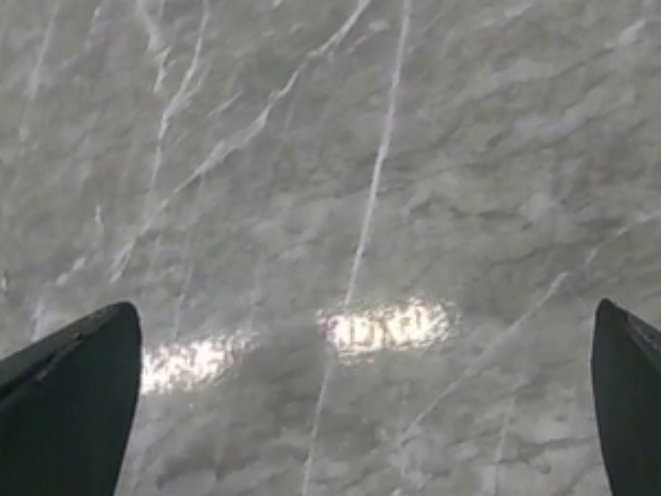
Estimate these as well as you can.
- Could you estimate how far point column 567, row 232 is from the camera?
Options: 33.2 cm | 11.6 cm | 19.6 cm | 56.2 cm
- 33.2 cm
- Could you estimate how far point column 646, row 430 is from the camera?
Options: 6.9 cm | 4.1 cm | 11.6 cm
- 11.6 cm
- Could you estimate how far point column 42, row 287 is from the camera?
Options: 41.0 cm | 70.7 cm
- 41.0 cm
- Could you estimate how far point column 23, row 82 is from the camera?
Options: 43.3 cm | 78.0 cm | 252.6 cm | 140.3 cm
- 43.3 cm
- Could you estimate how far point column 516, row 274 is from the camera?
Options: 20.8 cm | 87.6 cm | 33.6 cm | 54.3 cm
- 33.6 cm
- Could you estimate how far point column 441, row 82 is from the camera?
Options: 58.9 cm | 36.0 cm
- 36.0 cm
